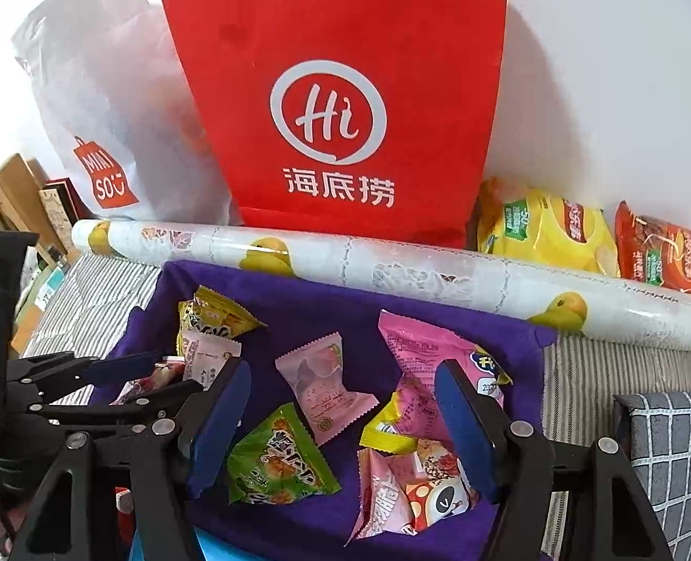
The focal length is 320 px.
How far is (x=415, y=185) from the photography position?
0.228 meters

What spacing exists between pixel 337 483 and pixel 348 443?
0.032m

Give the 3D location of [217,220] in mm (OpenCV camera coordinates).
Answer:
(-142, -67, 334)

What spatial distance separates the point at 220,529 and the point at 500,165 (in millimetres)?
413

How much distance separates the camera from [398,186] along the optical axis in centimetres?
23.3

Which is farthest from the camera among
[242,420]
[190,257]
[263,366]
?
[190,257]

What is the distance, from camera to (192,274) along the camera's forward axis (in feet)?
0.925

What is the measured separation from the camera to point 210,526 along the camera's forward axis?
0.489ft

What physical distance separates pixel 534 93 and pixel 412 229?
0.628 ft

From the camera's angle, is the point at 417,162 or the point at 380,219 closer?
the point at 417,162

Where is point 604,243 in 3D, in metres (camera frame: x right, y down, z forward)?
(0.271, -0.038, 0.255)

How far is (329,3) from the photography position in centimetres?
13.3

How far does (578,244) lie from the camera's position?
0.838 ft

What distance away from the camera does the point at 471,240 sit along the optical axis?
0.966 feet

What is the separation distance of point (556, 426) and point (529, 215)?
7.61 inches

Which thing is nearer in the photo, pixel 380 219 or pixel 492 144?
pixel 380 219

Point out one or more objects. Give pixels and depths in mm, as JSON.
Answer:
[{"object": "red bag", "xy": [336, 95], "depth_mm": 184}, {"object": "pale pink packet", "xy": [326, 389], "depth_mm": 218}, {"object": "pink packets", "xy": [419, 358], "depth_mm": 194}, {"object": "white bag", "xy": [110, 132], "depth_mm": 209}, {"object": "fruit-print roll", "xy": [388, 264], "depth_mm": 236}, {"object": "green packet", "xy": [279, 457], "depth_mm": 178}]

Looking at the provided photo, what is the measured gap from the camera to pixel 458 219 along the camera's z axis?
0.246 meters
